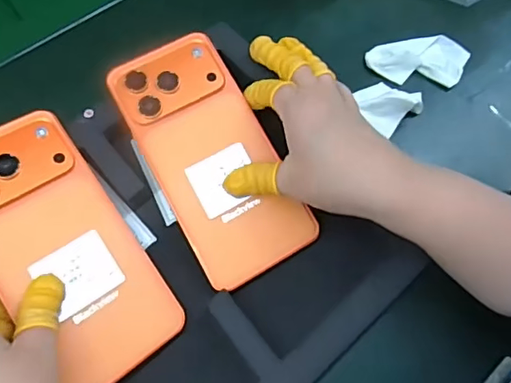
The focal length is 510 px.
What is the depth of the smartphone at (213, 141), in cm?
32.8
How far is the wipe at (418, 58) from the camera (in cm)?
39.4
